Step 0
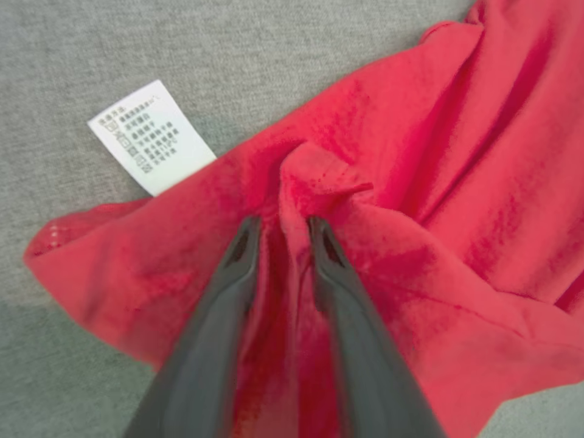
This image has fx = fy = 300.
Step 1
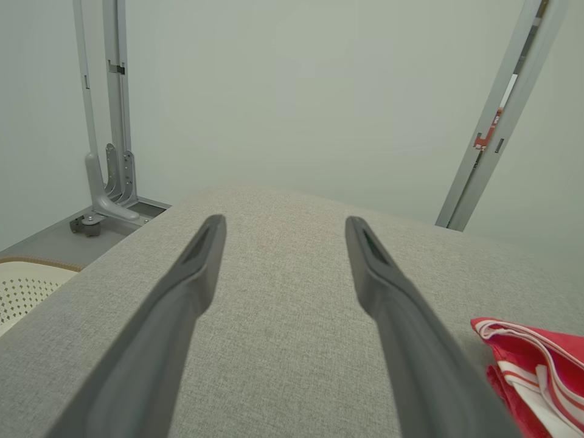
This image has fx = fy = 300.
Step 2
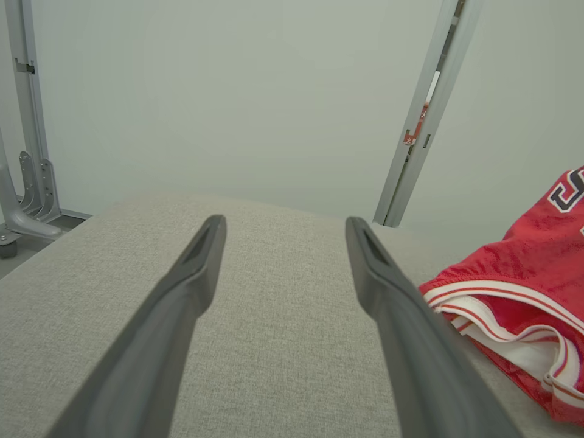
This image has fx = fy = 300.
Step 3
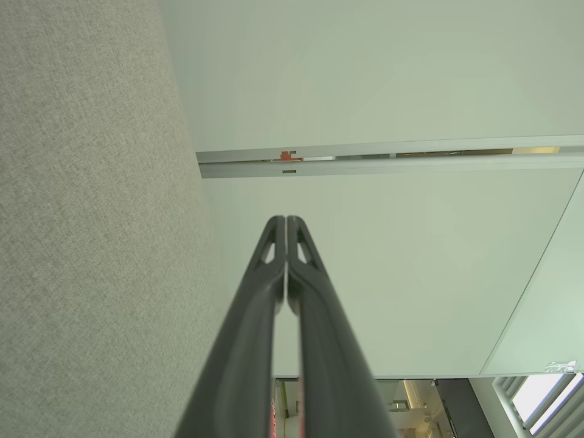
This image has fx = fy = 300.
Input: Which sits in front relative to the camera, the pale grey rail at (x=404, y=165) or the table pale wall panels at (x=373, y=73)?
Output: Of the pale grey rail at (x=404, y=165) and the table pale wall panels at (x=373, y=73), the camera is closer to the table pale wall panels.
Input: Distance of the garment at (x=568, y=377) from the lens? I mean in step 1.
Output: The range from the camera to the garment at (x=568, y=377) is 222 mm.
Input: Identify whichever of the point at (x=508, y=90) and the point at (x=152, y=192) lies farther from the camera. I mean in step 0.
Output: Of the point at (x=508, y=90) and the point at (x=152, y=192), the camera is farther from the point at (x=508, y=90).
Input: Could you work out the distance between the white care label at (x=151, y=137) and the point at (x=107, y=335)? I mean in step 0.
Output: Measured point to point, the white care label at (x=151, y=137) and the point at (x=107, y=335) are 65 mm apart.
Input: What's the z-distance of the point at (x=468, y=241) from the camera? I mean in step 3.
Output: The camera is separated from the point at (x=468, y=241) by 851 mm.
